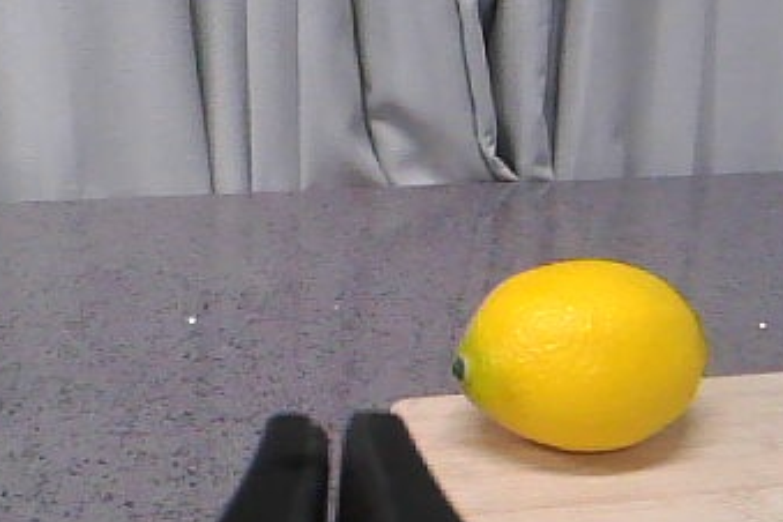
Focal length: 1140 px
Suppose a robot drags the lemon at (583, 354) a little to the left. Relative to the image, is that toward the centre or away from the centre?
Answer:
toward the centre
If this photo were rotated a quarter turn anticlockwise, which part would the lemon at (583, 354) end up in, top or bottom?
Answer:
top
